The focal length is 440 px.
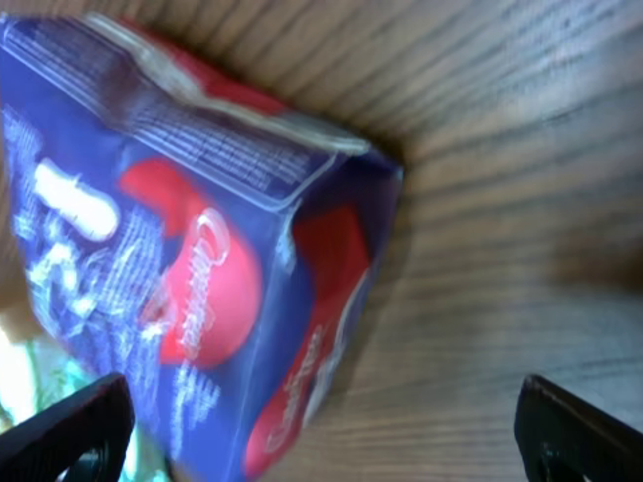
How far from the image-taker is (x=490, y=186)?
0.116 meters

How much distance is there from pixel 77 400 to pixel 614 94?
0.125 meters

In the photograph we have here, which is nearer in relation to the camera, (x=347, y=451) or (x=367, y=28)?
(x=367, y=28)

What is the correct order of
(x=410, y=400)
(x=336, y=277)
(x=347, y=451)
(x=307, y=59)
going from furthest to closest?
(x=347, y=451)
(x=410, y=400)
(x=307, y=59)
(x=336, y=277)

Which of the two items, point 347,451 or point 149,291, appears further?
point 347,451

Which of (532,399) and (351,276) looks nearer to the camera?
(532,399)

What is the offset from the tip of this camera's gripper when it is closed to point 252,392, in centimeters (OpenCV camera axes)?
(-1.8, 0.5, 1.8)

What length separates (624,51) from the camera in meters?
0.091

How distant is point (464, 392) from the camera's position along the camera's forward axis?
0.143m

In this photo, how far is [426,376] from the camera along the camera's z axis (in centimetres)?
14.9

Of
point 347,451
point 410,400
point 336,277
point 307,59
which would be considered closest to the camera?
point 336,277

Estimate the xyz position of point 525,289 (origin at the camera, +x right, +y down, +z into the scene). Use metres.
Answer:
(0.057, 0.014, 0.120)

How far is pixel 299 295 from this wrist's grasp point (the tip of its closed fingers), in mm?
23

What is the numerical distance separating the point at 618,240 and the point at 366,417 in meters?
0.112

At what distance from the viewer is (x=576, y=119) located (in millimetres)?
100

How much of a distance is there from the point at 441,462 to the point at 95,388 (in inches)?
5.00

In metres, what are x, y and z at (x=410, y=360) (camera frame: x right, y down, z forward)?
(0.031, 0.042, 0.151)

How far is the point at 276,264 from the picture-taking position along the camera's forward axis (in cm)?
9.6

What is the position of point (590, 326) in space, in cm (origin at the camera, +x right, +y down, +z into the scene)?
(7.1, 2.2, 11.3)

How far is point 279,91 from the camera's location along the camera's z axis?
144 millimetres

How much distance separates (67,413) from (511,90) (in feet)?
0.380

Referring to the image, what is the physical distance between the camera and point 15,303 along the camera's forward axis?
0.893ft

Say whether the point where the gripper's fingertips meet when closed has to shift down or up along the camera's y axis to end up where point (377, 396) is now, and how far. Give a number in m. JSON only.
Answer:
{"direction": "down", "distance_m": 0.025}

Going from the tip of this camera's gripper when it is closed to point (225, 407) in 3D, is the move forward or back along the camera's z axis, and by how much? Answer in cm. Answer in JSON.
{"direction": "forward", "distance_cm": 2.4}

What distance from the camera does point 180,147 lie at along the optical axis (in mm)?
107

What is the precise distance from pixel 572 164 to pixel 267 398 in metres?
0.096

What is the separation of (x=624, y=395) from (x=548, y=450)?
4.9cm
